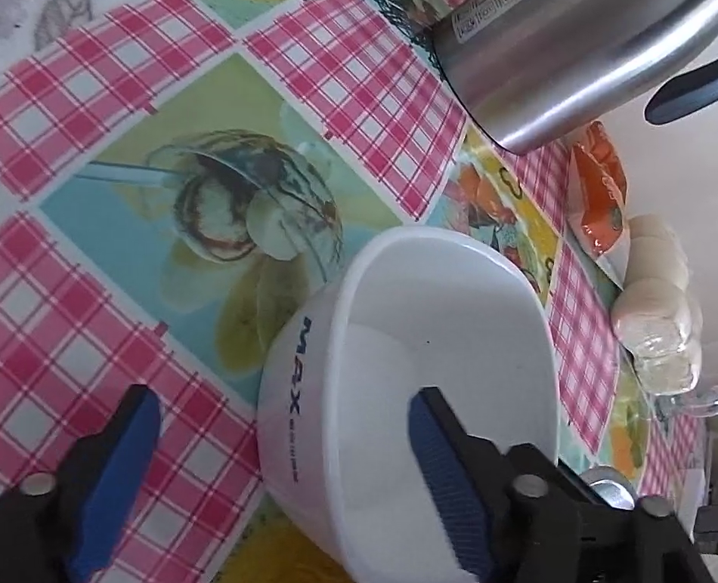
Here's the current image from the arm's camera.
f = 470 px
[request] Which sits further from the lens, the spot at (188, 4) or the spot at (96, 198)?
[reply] The spot at (188, 4).
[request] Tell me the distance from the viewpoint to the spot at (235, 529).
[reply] 13.9 cm.
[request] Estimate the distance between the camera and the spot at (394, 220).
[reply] 22.1 cm.
